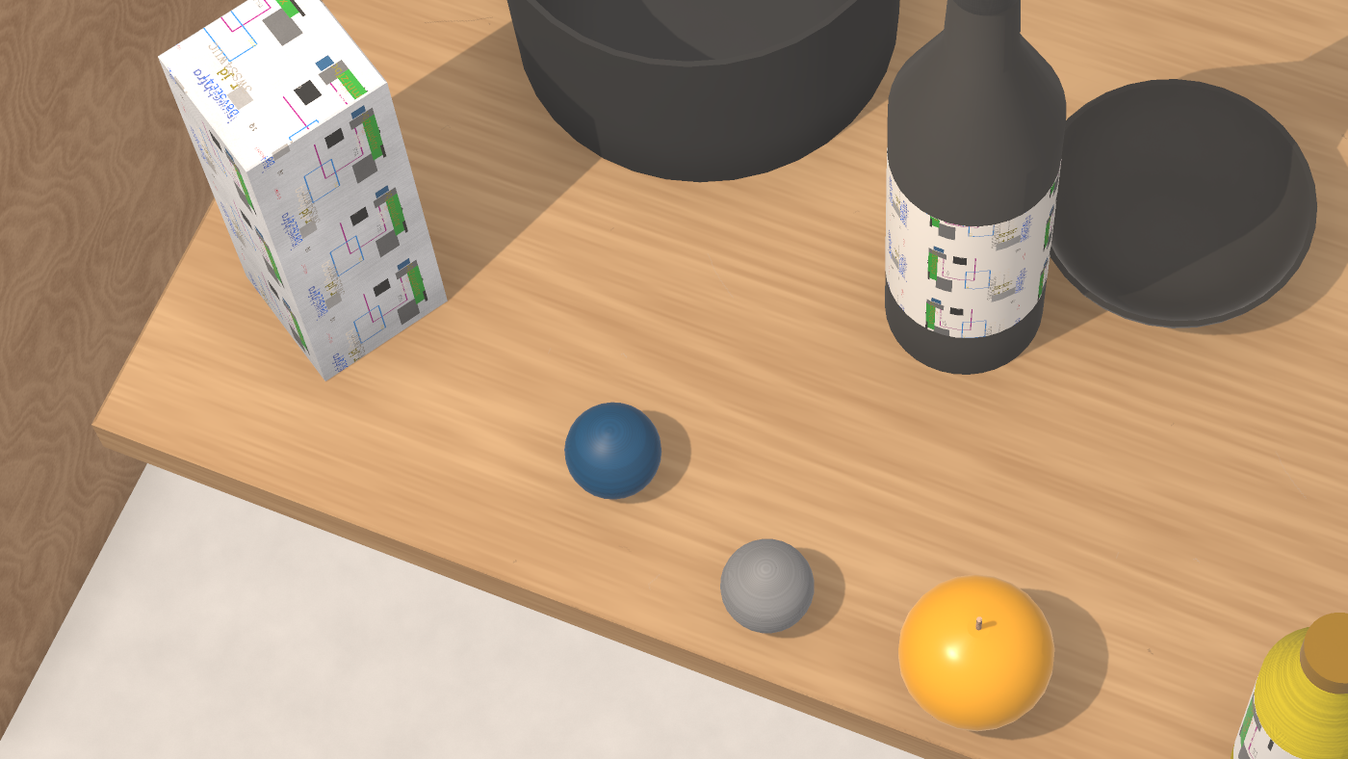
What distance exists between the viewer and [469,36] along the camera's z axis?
5.061 feet

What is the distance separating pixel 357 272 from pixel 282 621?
0.861 metres

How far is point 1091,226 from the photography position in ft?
4.827

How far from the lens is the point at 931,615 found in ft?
4.379

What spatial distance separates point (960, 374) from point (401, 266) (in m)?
0.270

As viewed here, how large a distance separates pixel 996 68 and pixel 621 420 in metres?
0.267

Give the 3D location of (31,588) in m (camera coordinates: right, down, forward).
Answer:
(-0.455, 0.148, 2.152)

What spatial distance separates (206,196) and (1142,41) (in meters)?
0.901

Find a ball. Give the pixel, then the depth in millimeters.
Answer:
(612, 451), 1393 millimeters

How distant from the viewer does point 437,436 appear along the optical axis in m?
1.449

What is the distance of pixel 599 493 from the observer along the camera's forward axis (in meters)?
1.407

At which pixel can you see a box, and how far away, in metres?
[308, 175], 1.309 metres

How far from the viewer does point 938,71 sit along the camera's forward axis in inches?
49.34

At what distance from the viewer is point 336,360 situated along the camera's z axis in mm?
1454

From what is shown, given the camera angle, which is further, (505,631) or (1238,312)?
(505,631)

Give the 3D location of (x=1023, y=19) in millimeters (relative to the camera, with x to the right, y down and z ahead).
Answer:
(176, -181, 1528)

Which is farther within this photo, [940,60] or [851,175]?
[851,175]

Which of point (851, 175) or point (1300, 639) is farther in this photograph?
point (851, 175)

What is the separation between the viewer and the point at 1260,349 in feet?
4.737
